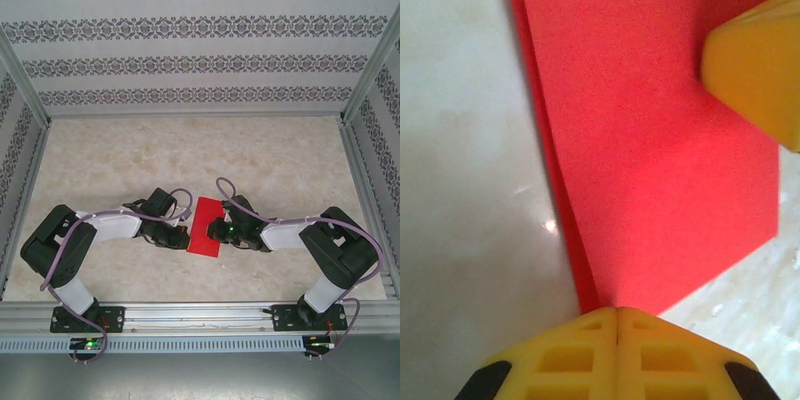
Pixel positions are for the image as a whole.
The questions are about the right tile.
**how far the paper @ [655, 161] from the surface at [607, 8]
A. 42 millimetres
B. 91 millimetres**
A

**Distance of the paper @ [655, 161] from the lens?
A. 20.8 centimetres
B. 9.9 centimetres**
B

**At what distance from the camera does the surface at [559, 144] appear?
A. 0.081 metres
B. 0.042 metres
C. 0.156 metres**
A

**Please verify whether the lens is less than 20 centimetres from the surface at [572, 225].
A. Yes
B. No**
A

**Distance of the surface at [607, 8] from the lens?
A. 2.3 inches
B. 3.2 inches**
B

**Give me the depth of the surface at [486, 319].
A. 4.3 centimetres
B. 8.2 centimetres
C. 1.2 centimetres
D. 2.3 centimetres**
B

